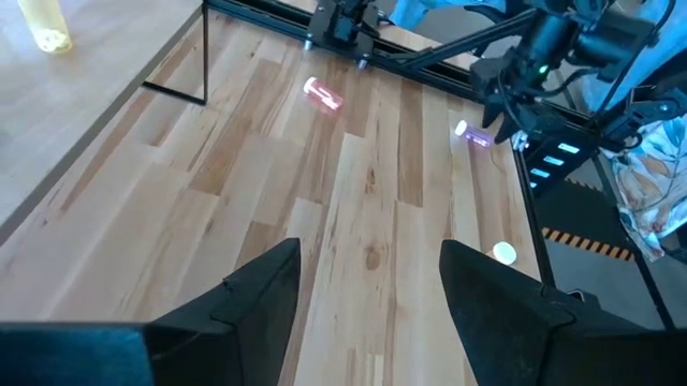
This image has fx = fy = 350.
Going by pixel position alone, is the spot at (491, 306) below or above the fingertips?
below

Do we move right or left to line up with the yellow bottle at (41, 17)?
left

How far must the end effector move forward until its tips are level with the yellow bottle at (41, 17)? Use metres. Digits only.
0.188

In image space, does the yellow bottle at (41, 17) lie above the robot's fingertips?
yes

